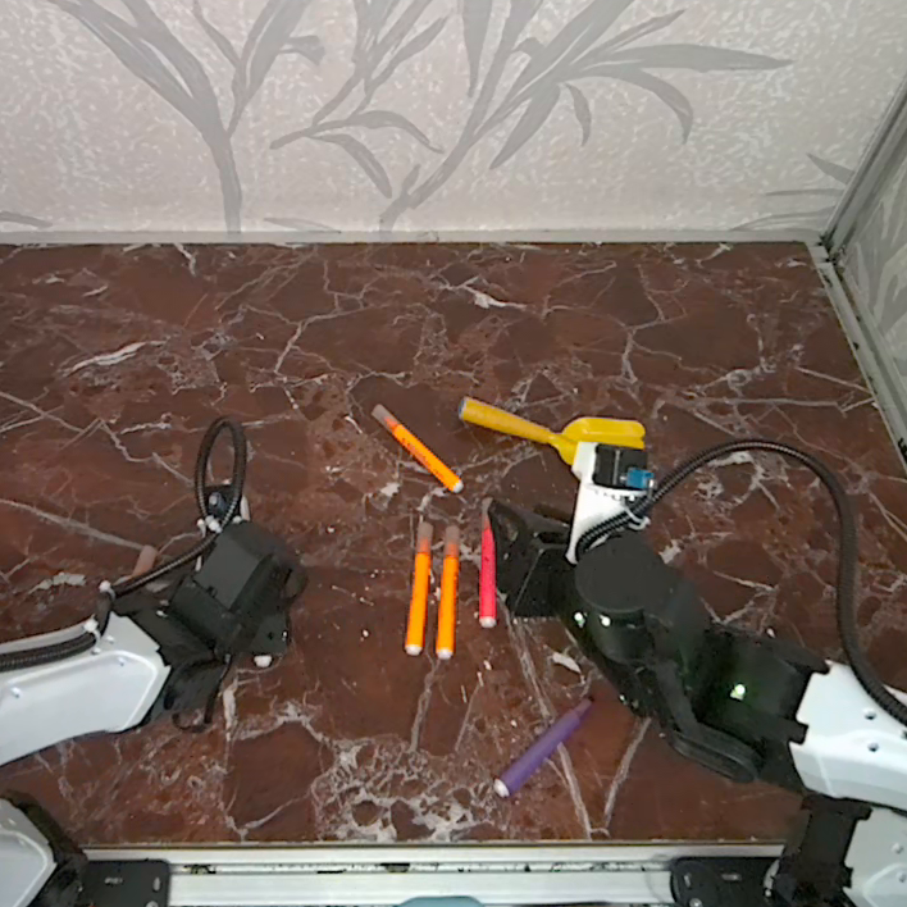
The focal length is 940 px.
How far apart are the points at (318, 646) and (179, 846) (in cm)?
20.3
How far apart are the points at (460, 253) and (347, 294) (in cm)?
16.2
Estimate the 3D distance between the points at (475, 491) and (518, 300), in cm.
27.9
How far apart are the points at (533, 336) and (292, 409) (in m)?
0.309
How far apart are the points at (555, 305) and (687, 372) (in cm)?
17.4
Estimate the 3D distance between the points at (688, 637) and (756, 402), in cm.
56.5
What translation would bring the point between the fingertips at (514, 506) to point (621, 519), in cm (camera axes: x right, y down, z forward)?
5.5, -1.6, -12.8
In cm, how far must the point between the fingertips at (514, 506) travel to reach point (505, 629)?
17.2
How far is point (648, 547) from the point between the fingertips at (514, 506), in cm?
20.3
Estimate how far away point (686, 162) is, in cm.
120.3
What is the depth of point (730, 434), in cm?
106.1
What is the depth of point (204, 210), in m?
1.252
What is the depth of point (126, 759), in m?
0.831
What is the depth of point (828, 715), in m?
0.553
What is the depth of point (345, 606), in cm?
92.5
